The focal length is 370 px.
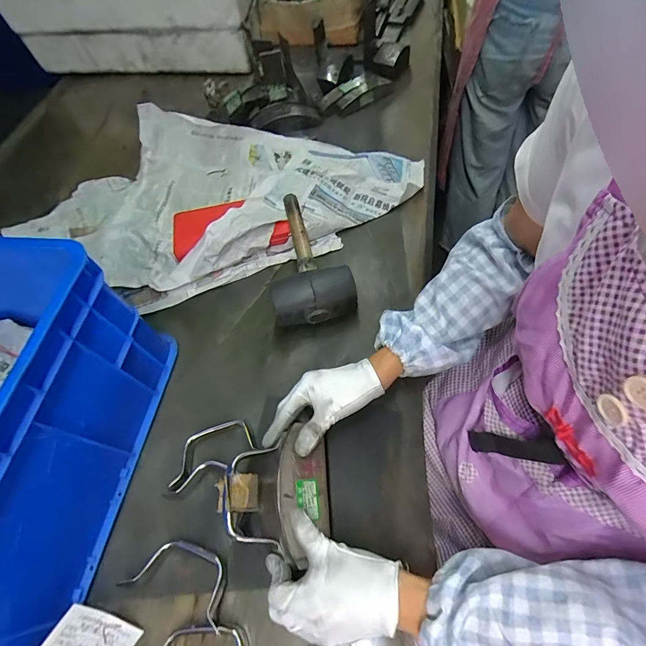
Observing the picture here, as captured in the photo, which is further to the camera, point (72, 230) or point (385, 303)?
point (72, 230)

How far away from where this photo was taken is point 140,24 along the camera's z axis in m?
0.900

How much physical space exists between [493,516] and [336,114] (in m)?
0.798

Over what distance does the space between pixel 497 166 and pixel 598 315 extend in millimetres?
1082

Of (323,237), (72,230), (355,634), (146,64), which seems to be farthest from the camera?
(146,64)

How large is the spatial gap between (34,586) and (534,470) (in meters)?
0.517

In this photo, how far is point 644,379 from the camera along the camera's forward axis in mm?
181

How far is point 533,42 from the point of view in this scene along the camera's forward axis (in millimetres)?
807

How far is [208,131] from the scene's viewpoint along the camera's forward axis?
70.2 cm

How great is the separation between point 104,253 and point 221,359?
1.027 feet

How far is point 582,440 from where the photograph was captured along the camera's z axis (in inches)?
9.86

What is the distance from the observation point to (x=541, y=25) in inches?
30.55

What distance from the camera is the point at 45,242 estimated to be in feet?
1.308

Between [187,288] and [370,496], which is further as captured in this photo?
[187,288]

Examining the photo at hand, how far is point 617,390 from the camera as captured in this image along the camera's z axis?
0.200 meters

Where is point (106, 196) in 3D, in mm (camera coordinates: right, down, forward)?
(-418, -244, 751)

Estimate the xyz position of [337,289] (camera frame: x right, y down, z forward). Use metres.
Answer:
(0.021, -0.044, 0.506)

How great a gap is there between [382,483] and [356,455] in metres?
0.045

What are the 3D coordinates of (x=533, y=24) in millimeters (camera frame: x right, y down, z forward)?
(448, -632, 779)

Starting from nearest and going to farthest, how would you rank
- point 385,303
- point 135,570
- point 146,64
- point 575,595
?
point 575,595
point 135,570
point 385,303
point 146,64

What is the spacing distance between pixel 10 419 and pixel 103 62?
94.6cm

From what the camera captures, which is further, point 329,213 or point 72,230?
point 72,230

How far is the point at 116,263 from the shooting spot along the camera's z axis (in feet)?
2.172
